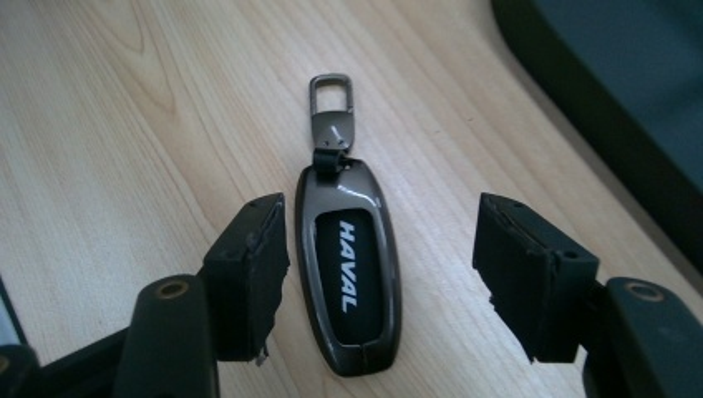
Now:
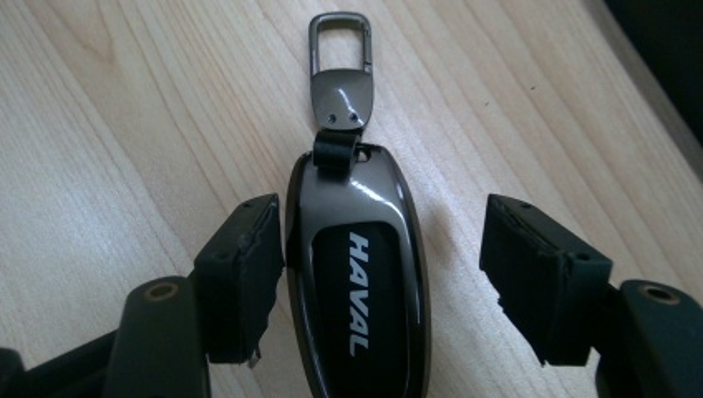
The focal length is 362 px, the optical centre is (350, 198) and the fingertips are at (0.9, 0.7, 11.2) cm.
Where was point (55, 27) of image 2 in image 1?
[137, 92]
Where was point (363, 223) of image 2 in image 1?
[348, 210]
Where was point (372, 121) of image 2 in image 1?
[355, 146]
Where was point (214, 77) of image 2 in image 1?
[244, 120]
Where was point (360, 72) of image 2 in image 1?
[345, 112]
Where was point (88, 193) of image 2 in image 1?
[154, 201]
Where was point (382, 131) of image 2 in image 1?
[362, 153]
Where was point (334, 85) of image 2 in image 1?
[327, 121]
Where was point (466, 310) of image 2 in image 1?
[430, 281]
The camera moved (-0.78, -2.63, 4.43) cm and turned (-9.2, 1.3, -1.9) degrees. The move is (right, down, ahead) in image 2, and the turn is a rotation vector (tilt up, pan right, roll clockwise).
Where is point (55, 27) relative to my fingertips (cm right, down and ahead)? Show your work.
Same point in image 1: (137, 92)
Lens distortion: small
Corrected for the turn = (137, 92) rotated by (9.2, -1.3, 1.9) degrees = (116, 15)
Parallax in x = 116 - 55 = 61 px
Pixels from centre = 116 - 350 = -234 px
Depth = (focal length * move right - pixels from centre * move ahead) / parallax = (362 * (-0.78) - (-234) * 4.43) / 61 = (-282.36 - (-1036.62)) / 61 = 754.26 / 61 = 12.4 cm
Right of the camera = (x - centre x) * depth / focal length = (55 - 350) * 12.4 / 362 = -10.1 cm
Down from the camera = (y - centre y) * depth / focal length = (27 - 198) * 12.4 / 362 = -5.9 cm
Offset = (right, down, depth) - fingertips = (-10.1, -5.9, 12.4) - (0.9, 0.7, 11.2) = (-11.0, -6.6, 1.2) cm
Would the fingertips close on that exact spot? no
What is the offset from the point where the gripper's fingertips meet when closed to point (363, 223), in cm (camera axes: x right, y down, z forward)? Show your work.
Same point in image 1: (348, 210)
Lens distortion: small
Corrected for the turn = (348, 210) rotated by (9.2, -1.3, 1.9) degrees = (340, 151)
Parallax in y = 151 - 223 = -72 px
Pixels from centre = 151 - 198 = -47 px
Depth = (focal length * move down - pixels from centre * move ahead) / parallax = (362 * (-2.63) - (-47) * 4.43) / (-72) = (-952.06 - (-208.21)) / (-72) = -743.85 / (-72) = 10.3 cm
Right of the camera = (x - centre x) * depth / focal length = (363 - 350) * 10.3 / 362 = 0.4 cm
Down from the camera = (y - centre y) * depth / focal length = (223 - 198) * 10.3 / 362 = 0.7 cm
Offset = (right, down, depth) - fingertips = (0.4, 0.7, 10.3) - (0.9, 0.7, 11.2) = (-0.5, 0.0, -0.9) cm
Would the fingertips close on that exact spot? yes
